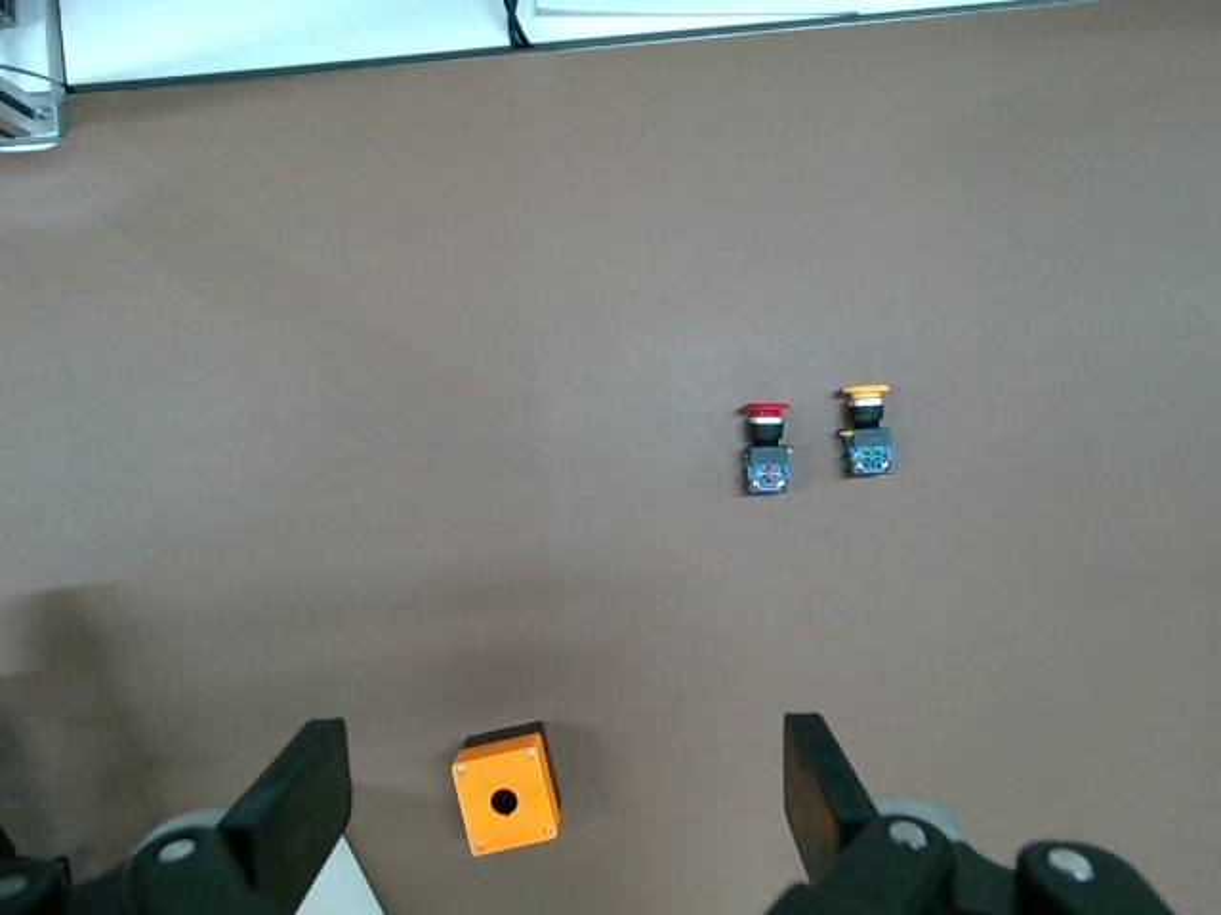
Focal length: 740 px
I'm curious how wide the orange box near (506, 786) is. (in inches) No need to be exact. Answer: 3 inches
